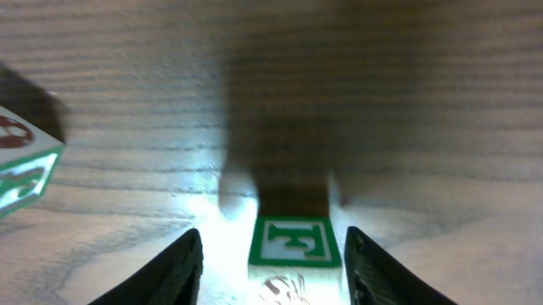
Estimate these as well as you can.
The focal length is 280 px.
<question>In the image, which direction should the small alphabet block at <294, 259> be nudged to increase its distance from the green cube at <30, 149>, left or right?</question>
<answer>right</answer>
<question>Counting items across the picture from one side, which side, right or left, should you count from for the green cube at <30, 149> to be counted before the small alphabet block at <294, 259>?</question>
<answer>left</answer>
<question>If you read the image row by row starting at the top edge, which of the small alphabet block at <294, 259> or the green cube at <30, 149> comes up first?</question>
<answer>the green cube</answer>
